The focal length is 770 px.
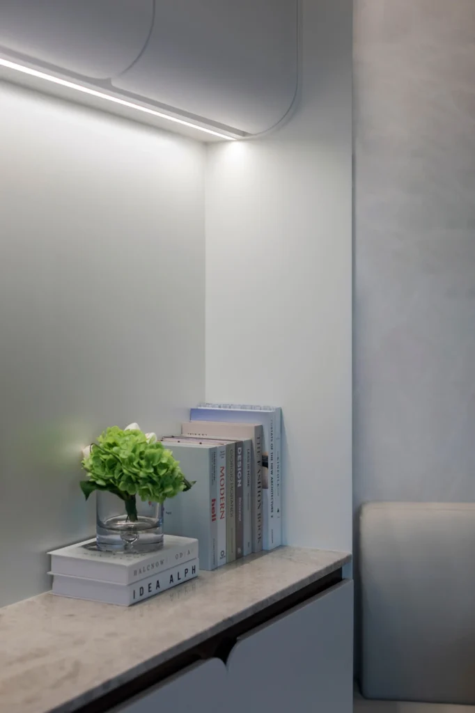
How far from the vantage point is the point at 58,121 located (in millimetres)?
1347

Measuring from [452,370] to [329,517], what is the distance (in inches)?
21.1

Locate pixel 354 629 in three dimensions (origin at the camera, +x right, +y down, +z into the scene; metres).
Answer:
(0.28, 0.66, 1.86)

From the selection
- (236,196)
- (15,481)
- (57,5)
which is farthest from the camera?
(236,196)

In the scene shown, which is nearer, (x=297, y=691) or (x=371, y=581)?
(x=297, y=691)

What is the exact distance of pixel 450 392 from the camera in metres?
1.89

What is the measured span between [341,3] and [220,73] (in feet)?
1.34

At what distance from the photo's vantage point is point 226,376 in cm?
172

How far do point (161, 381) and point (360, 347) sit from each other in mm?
572

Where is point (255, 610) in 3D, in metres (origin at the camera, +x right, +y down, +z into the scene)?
(0.03, 0.41, 1.25)

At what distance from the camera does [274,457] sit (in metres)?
1.61

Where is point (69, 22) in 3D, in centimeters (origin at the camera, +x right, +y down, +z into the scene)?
(-24, -47, 109)

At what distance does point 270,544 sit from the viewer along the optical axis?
1.59m

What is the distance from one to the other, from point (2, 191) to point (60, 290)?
198 millimetres

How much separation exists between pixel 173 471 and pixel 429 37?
1290mm

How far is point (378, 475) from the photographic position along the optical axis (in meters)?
1.92

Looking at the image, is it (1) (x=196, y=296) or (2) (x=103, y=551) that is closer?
(2) (x=103, y=551)

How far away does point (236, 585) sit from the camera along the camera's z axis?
4.40 feet

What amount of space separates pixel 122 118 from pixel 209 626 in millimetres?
950

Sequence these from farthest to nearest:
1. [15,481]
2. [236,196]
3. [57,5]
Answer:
[236,196] → [15,481] → [57,5]

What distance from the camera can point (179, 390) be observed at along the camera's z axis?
1662 mm

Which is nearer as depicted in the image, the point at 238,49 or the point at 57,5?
the point at 57,5

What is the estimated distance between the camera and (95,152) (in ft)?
4.70
